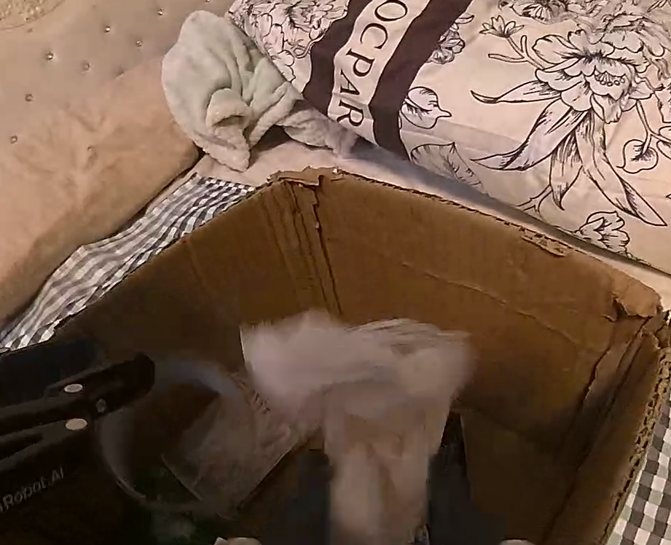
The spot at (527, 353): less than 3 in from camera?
Nope.

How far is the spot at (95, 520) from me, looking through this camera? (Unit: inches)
About 7.9 in.

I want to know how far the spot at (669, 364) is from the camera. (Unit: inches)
About 4.9 in.

